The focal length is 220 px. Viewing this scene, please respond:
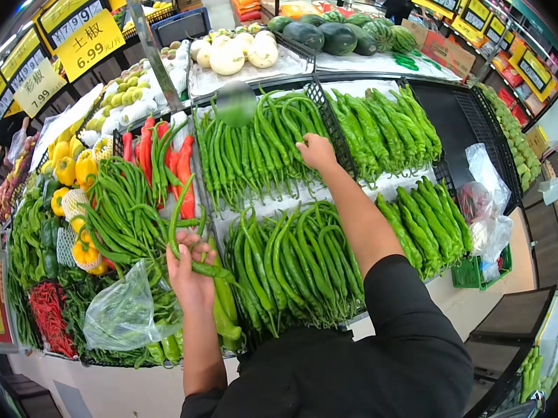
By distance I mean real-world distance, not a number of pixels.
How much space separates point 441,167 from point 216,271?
2.625 feet

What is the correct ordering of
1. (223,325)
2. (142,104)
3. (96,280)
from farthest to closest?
(142,104)
(96,280)
(223,325)

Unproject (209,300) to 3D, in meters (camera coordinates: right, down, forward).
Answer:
(-0.119, 0.156, 0.331)

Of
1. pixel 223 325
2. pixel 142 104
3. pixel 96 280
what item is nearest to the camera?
pixel 223 325

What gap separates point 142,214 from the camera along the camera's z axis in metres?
0.492

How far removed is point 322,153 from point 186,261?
0.357 meters

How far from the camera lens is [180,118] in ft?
1.956

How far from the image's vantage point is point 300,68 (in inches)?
30.31

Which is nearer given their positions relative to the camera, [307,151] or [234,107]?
[307,151]

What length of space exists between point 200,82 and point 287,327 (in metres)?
0.959

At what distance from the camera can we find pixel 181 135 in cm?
59.6

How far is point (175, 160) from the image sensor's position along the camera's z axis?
0.554 metres

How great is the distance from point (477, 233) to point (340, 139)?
66.2cm

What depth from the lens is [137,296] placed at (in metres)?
0.350

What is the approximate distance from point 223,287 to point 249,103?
53.3 cm

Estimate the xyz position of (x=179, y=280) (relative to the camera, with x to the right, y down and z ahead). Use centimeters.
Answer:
(-15.7, 11.2, 30.0)

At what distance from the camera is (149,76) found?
2.158 ft

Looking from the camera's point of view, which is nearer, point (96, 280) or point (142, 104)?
point (96, 280)

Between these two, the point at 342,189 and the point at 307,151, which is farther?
the point at 307,151

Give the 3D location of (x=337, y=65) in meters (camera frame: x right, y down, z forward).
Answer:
(0.274, -0.678, 0.818)

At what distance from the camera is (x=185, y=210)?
0.556m

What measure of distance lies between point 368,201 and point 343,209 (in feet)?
0.163

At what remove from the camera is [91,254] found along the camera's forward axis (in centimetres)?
40.7
